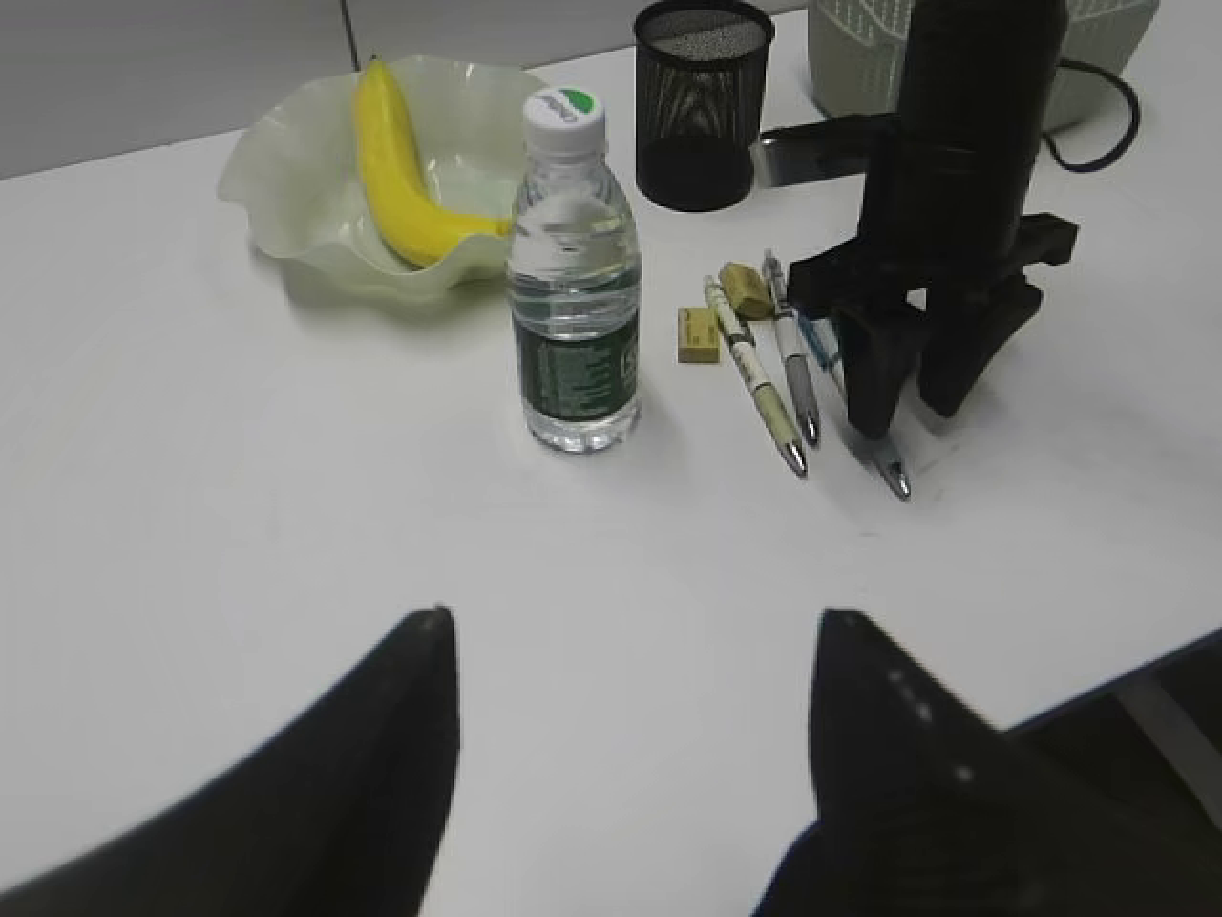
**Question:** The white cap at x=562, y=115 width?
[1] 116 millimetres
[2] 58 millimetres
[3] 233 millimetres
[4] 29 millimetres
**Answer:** [4] 29 millimetres

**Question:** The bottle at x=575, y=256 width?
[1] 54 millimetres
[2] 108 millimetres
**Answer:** [1] 54 millimetres

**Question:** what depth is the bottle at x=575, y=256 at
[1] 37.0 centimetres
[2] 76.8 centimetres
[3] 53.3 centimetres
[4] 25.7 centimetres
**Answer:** [1] 37.0 centimetres

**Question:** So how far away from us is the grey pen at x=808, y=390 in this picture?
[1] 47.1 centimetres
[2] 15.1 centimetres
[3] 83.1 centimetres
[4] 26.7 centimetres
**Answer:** [1] 47.1 centimetres

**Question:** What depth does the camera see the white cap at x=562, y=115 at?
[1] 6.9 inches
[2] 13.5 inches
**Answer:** [2] 13.5 inches

